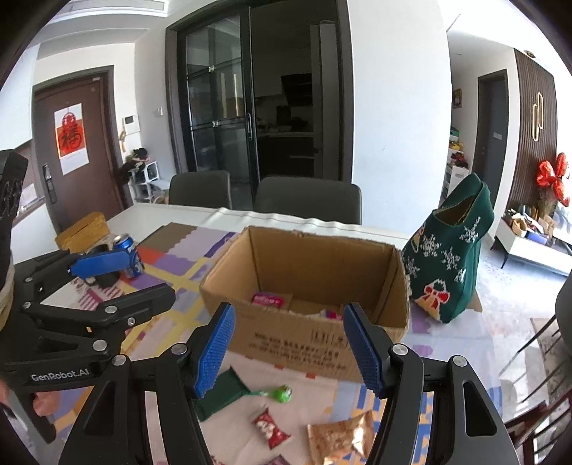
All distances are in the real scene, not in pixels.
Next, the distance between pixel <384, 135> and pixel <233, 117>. approx. 1.13 metres
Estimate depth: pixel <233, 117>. approx. 1.47 metres
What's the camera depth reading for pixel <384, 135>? approx. 1.08 metres
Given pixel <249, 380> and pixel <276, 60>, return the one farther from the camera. pixel <276, 60>
